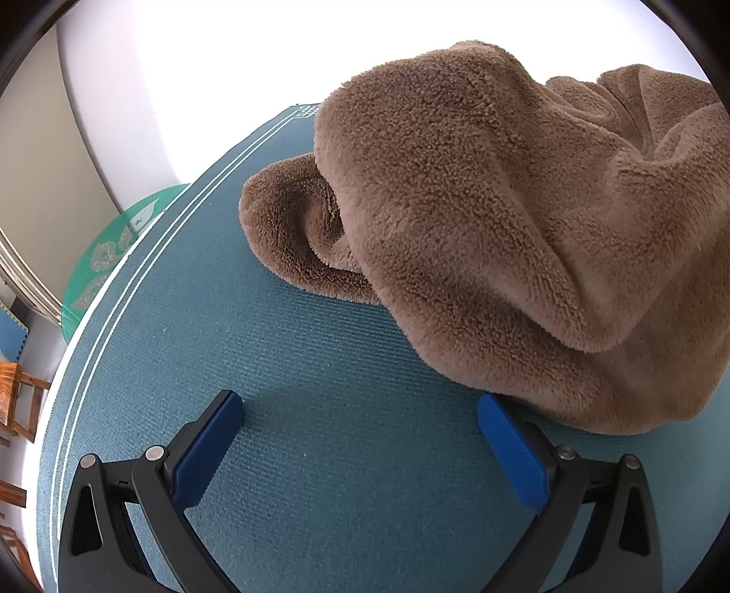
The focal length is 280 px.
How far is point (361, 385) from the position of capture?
0.393 feet

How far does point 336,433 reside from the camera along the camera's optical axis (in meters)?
0.107

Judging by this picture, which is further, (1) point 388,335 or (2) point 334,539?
(1) point 388,335

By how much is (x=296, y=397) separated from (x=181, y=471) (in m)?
0.064

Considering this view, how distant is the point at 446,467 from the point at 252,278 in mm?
143

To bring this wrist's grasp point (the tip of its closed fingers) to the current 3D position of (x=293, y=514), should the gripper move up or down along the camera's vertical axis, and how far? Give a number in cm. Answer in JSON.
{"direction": "down", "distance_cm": 4.6}

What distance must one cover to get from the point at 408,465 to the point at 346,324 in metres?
0.072

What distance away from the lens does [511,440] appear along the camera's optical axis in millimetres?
79

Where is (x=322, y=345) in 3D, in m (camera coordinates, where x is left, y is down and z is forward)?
(0.019, 0.017, 0.131)

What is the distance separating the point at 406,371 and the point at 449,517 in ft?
0.223

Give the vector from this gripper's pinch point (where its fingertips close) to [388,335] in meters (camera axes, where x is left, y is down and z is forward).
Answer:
(-0.013, -0.023, 0.003)

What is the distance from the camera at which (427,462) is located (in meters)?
0.099

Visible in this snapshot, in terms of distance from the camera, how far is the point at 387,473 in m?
0.097

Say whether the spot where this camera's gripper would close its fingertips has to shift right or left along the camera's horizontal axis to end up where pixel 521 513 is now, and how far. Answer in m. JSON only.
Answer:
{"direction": "right", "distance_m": 0.067}

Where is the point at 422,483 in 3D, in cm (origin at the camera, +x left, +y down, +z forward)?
(-2.4, 6.8, 9.4)

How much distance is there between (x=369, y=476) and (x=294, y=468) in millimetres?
30

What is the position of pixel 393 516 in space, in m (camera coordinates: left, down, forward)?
(-0.012, 0.080, 0.087)

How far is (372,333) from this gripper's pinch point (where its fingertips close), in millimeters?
25

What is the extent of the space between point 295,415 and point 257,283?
0.268ft

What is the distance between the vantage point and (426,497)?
90 mm

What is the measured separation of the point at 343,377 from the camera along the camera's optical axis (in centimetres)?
12.2

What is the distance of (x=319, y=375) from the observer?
0.123 meters

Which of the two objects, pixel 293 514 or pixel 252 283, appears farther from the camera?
pixel 252 283

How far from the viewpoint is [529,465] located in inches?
2.54
